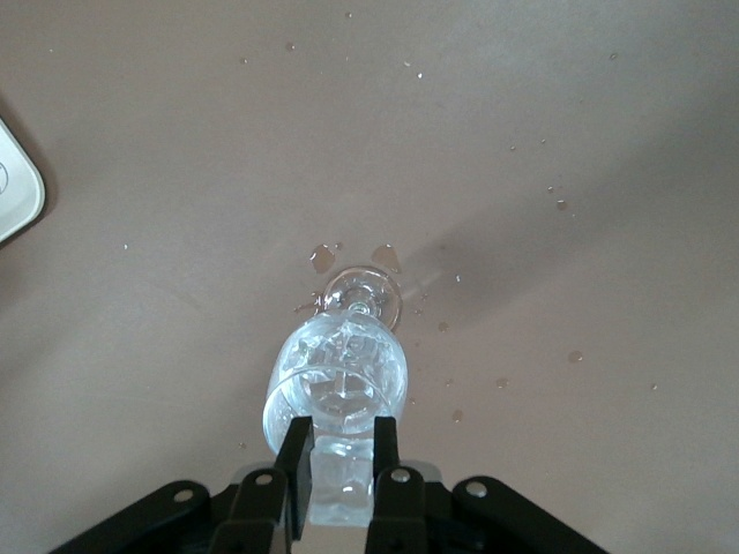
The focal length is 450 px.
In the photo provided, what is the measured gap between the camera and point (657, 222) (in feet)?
1.20

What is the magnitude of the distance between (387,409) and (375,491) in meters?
0.07

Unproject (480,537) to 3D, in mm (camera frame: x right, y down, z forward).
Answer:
(25, 59, 101)

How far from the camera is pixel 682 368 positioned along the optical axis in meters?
0.39

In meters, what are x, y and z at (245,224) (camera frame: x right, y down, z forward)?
(-0.110, -0.047, 0.389)

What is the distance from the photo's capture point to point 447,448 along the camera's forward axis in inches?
16.83

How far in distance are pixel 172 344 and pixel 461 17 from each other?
0.38 m

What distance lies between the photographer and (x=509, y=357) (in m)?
0.40

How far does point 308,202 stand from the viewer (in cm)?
38.1

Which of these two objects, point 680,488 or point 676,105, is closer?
point 676,105

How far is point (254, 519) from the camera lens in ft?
0.31

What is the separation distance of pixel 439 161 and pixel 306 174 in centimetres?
11.1

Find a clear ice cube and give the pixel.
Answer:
(342,473)

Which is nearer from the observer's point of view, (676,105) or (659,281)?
(676,105)

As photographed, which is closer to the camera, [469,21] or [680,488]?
[469,21]

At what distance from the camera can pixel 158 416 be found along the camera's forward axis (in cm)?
44.0

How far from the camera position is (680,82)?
34.0cm

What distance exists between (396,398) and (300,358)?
0.04 m
